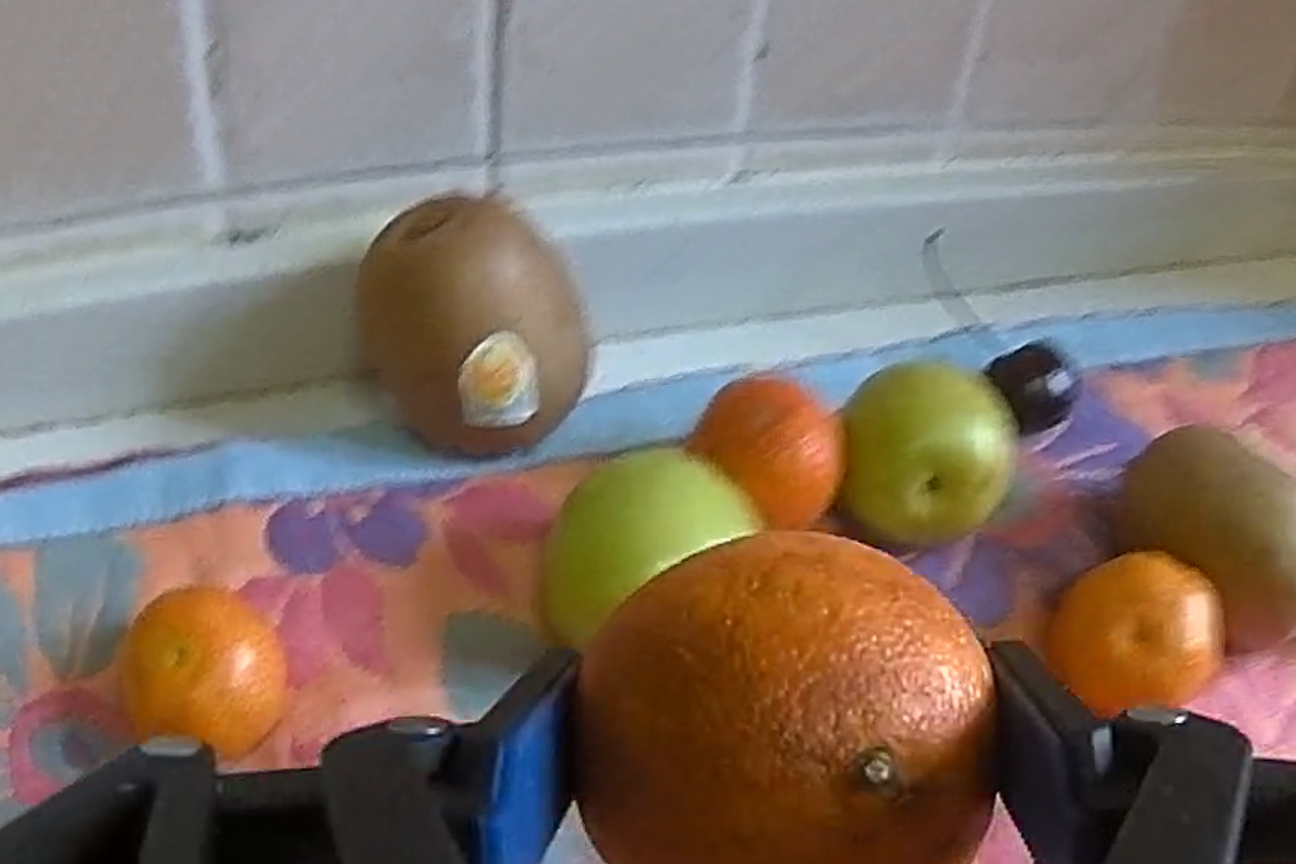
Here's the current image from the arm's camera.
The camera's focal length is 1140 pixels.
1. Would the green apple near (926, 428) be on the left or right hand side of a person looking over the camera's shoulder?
Right.
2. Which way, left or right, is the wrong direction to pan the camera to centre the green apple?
Left.
